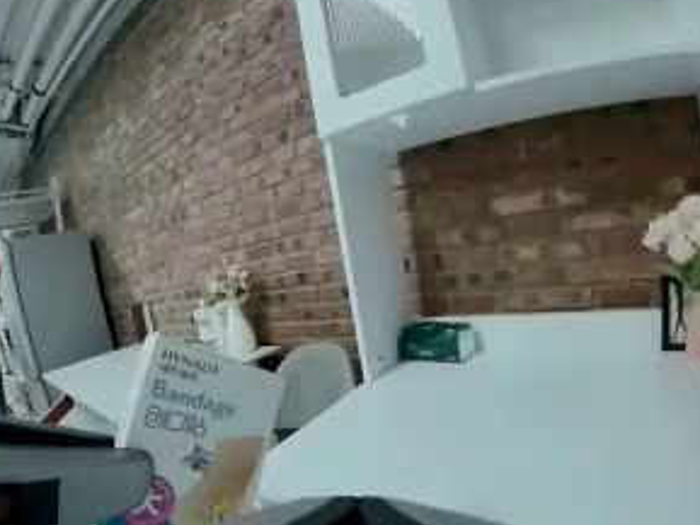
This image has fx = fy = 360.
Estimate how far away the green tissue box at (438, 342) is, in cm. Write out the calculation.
Real size ≈ 18.3 cm
Endpoints: (400, 342), (478, 342)
Size in the image = 478 - 400 = 78 px
Depth = focal length × real size / size in the image = 360 × 18.3 / 78 = 84.5 cm
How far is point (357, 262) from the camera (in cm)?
75.7
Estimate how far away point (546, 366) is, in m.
0.690
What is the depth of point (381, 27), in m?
0.570
